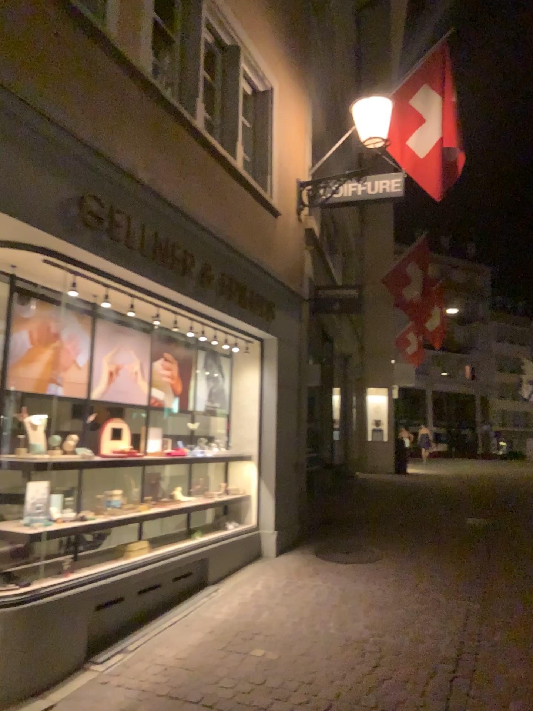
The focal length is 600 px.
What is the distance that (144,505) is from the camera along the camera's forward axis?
4777mm

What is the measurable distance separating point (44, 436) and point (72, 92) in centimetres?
212

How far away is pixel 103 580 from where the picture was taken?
382 cm

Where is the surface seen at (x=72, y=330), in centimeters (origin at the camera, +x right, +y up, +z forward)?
(-137, 12, 424)

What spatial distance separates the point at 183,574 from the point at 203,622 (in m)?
0.64

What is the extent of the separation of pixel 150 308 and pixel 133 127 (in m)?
1.31

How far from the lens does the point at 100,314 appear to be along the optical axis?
4598 mm

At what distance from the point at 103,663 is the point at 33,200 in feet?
8.91

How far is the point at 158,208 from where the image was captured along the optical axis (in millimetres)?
4285

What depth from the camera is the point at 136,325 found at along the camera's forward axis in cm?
499

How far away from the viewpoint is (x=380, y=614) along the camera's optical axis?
14.4 ft

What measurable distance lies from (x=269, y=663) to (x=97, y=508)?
1623 millimetres

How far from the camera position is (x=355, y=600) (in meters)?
4.66

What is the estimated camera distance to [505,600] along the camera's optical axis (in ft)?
15.1

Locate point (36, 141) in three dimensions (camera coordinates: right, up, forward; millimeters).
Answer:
(-1228, 1104, 3199)

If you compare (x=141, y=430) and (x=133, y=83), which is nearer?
(x=133, y=83)

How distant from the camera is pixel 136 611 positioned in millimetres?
4238

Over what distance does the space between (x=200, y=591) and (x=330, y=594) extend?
3.52 feet

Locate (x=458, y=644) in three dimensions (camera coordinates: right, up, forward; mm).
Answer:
(1242, -1911, 3850)
